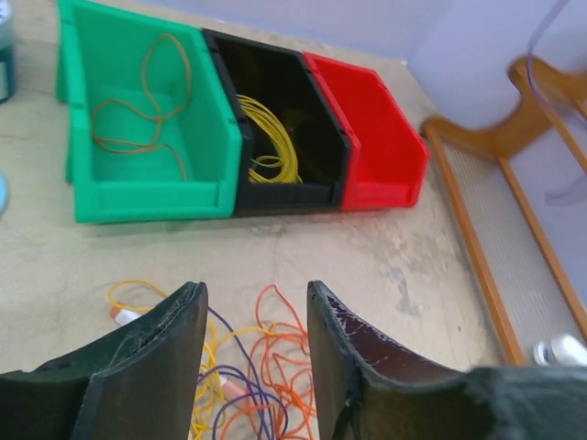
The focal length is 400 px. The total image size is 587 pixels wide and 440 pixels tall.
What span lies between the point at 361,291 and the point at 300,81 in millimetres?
232

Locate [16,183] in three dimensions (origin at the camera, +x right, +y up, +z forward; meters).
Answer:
(-0.206, 0.027, 0.282)

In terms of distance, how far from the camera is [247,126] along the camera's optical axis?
1.047 feet

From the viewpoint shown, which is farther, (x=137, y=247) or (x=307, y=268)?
(x=307, y=268)

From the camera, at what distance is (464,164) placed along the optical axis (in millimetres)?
643

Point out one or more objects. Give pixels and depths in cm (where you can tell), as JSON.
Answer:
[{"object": "red bin", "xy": [382, 156], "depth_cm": 49.4}, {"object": "black bin", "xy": [290, 194], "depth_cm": 35.9}, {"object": "green bin", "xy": [157, 197], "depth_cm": 28.8}, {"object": "cables", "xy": [292, 397]}]

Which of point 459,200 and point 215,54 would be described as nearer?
point 215,54

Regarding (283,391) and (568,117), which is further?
(568,117)

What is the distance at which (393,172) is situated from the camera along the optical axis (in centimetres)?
48.2

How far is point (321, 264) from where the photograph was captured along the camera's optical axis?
0.386 meters

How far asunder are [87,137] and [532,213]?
63.7 cm

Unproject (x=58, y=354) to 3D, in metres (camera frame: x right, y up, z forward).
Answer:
(-0.146, -0.083, 0.236)

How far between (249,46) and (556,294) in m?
0.508

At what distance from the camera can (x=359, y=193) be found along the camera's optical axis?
411mm

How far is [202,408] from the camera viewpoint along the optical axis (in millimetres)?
255

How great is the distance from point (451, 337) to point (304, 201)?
214 millimetres

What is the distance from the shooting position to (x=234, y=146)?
31.0 cm

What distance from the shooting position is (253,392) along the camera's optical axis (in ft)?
0.913
